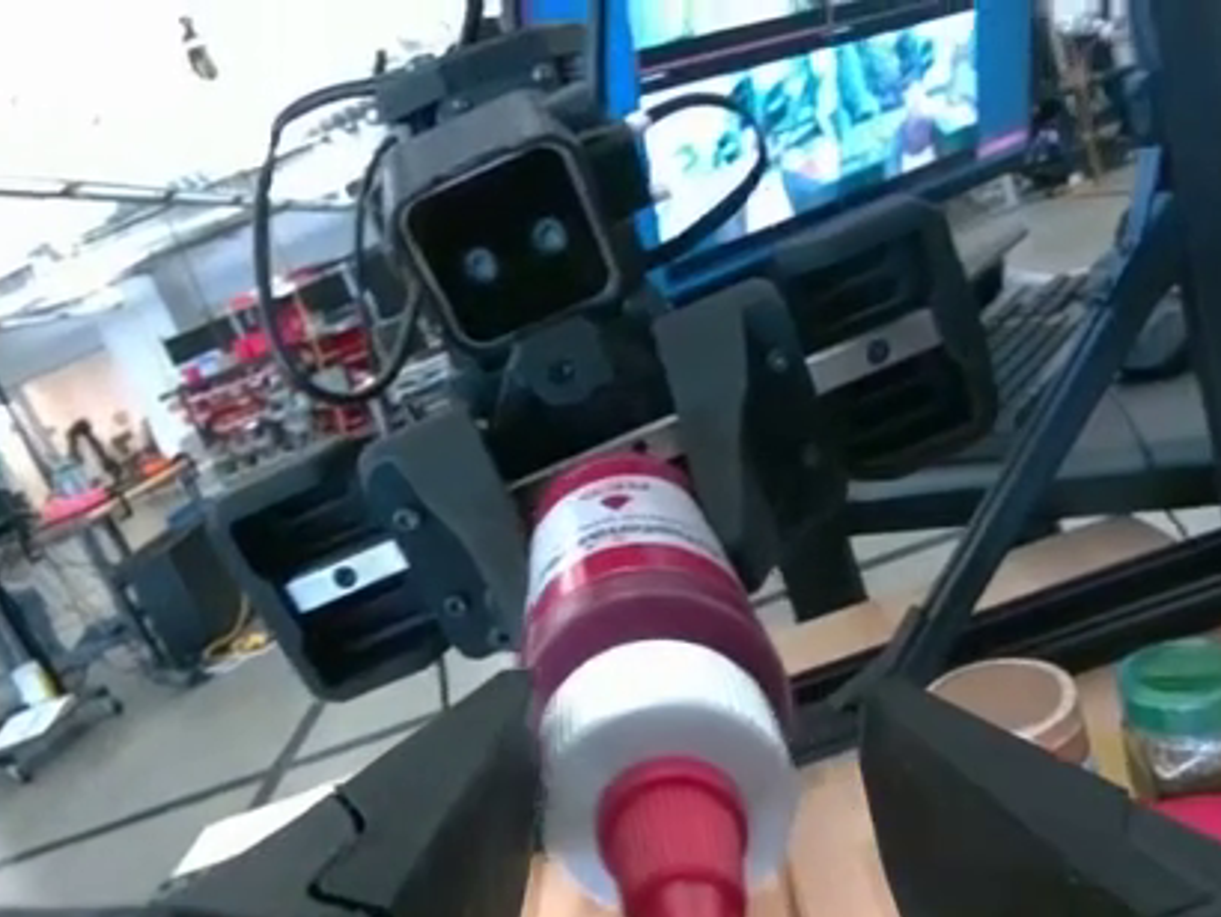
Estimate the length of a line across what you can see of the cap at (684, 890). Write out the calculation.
Physical span ≈ 1.1 cm
Edges: (620, 890), (743, 890)
Span in the image = 743 - 620 = 123 px
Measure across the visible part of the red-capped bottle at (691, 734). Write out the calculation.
Physical span ≈ 2.5 cm
Edges: (544, 751), (778, 724)
Span in the image = √((778 - 544)² + (751 - 724)²) = 236 px
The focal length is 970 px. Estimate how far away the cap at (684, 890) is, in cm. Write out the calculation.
Distance from the camera = focal length · physical span / span in the image = 970 · 1.1 / 123 = 8.7 cm
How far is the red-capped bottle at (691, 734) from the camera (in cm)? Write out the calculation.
Distance from the camera = focal length · physical span / span in the image = 970 · 2.5 / 236 = 10.3 cm
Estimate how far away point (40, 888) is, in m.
2.786
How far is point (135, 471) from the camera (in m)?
4.859
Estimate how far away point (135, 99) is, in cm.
459.9
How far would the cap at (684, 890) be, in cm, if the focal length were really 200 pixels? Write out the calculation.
Distance from the camera = focal length · physical span / span in the image = 200 · 1.1 / 123 = 1.8 cm
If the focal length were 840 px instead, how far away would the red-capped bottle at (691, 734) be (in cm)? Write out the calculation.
Distance from the camera = focal length · physical span / span in the image = 840 · 2.5 / 236 = 8.9 cm
